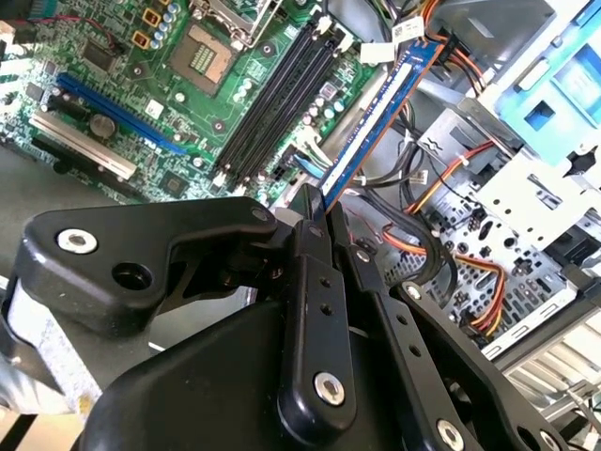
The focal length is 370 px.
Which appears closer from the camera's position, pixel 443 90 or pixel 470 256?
pixel 443 90

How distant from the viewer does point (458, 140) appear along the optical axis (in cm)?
28.9

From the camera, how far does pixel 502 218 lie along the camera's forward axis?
207 millimetres

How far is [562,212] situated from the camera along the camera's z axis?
0.206 metres

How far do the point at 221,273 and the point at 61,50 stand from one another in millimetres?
291

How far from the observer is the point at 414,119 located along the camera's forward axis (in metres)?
0.295

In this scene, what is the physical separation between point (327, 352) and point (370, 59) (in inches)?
10.05

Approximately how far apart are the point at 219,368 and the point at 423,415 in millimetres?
37

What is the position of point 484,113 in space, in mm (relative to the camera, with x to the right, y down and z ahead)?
(95, -58, 191)

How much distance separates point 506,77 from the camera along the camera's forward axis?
16.8 centimetres

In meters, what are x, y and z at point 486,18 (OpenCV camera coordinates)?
(0.112, -0.124, 0.220)

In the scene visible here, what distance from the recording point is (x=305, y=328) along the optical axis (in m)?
0.074

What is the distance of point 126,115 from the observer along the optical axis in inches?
12.05

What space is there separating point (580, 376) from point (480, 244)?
0.352 meters

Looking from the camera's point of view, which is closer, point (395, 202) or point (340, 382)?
point (340, 382)

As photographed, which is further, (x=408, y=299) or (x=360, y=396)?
(x=408, y=299)

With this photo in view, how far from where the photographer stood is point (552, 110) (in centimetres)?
17.1

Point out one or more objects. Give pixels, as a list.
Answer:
- ram [376,116]
